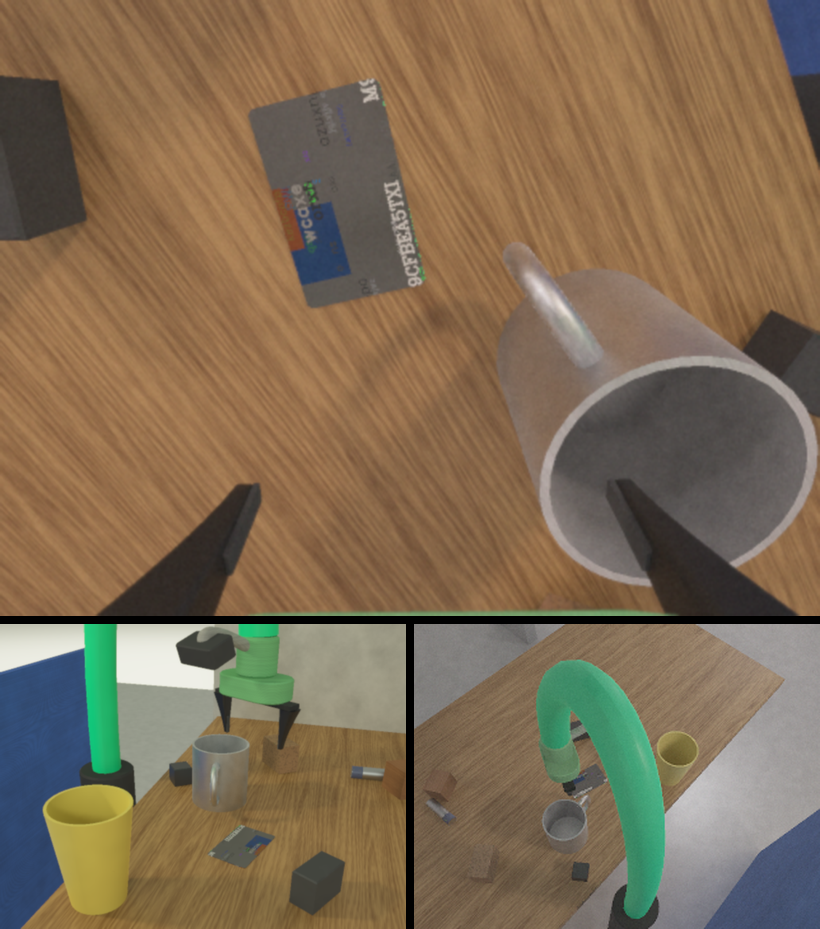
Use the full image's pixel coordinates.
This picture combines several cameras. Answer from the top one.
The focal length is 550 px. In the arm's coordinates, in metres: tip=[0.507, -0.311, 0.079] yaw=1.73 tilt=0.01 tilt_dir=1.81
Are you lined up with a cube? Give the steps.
Cube: pixel (790, 357)
Spot straight below the gripper: (423, 314)
Offset right in the image: about 0.150 m
Offset up in the image: about -0.012 m
Image right, in the arm's axes = (cos(yaw), sin(yaw)) = (cos(1.73), sin(1.73)) = (-0.159, 0.987)
Image up, in the arm's axes = (-sin(yaw), cos(yaw)) = (-0.987, -0.159)
Move = offset right * image right + offset up * image up = 0.150 * (-0.159, 0.987) + (-0.012) * (-0.987, -0.159) = (-0.012, 0.150) m
Target = tip + move = (0.507, -0.311) + (-0.012, 0.150) = (0.495, -0.161) m
Distance to move = sqrt((-0.012)^2 + 0.150^2) = 0.150 m
Lined up (within 0.02 m)? 0.150 >= 0.02, so no
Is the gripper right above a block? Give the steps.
Block: pixel (35, 161)
Spot straight below the gripper: (423, 314)
Offset right in the image: about -0.140 m
Offset up in the image: about 0.072 m
Image right, in the arm's axes = (cos(yaw), sin(yaw)) = (cos(1.73), sin(1.73)) = (-0.159, 0.987)
Image up, in the arm's axes = (-sin(yaw), cos(yaw)) = (-0.987, -0.159)
Move = offset right * image right + offset up * image up = -0.140 * (-0.159, 0.987) + 0.072 * (-0.987, -0.159) = (-0.049, -0.150) m
Target = tip + move = (0.507, -0.311) + (-0.049, -0.150) = (0.458, -0.461) m
Distance to move = sqrt((-0.049)^2 + (-0.150)^2) = 0.158 m
Lined up (within 0.02 m)? 0.158 >= 0.02, so no
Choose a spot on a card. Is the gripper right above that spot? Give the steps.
Card: pixel (340, 193)
Spot straight below the gripper: (423, 314)
Offset right in the image: about -0.034 m
Offset up in the image: about 0.055 m
Image right, in the arm's axes = (cos(yaw), sin(yaw)) = (cos(1.73), sin(1.73)) = (-0.159, 0.987)
Image up, in the arm's axes = (-sin(yaw), cos(yaw)) = (-0.987, -0.159)
Move = offset right * image right + offset up * image up = -0.034 * (-0.159, 0.987) + 0.055 * (-0.987, -0.159) = (-0.049, -0.042) m
Target = tip + move = (0.507, -0.311) + (-0.049, -0.042) = (0.458, -0.353) m
Distance to move = sqrt((-0.049)^2 + (-0.042)^2) = 0.065 m
Lined up (within 0.02 m)? 0.065 >= 0.02, so no
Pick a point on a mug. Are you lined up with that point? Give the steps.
Mug: pixel (649, 425)
Spot straight below the gripper: (423, 314)
Offset right in the image: about 0.102 m
Offset up in the image: about -0.051 m
Image right, in the arm's axes = (cos(yaw), sin(yaw)) = (cos(1.73), sin(1.73)) = (-0.159, 0.987)
Image up, in the arm's axes = (-sin(yaw), cos(yaw)) = (-0.987, -0.159)
Move = offset right * image right + offset up * image up = 0.102 * (-0.159, 0.987) + (-0.051) * (-0.987, -0.159) = (0.034, 0.109) m
Target = tip + move = (0.507, -0.311) + (0.034, 0.109) = (0.541, -0.202) m
Distance to move = sqrt(0.034^2 + 0.109^2) = 0.114 m
Lined up (within 0.02 m)? 0.114 >= 0.02, so no
